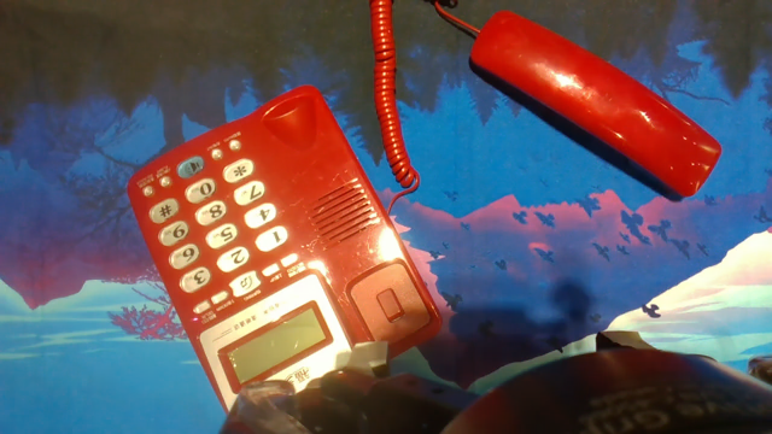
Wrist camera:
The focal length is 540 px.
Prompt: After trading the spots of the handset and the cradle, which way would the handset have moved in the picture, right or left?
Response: left

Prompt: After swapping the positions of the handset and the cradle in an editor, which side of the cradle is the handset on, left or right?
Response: left

